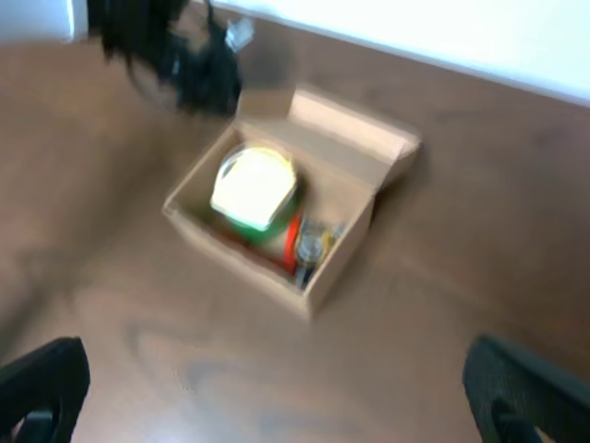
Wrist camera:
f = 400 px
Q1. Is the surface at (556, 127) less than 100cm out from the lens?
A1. Yep

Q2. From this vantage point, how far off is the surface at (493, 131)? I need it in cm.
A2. 56.8cm

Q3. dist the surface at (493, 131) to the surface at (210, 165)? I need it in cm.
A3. 39.3cm

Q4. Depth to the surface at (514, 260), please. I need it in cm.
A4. 48.2cm

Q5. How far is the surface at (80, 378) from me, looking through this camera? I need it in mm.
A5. 92mm

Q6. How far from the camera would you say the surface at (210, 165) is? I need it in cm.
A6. 46.9cm

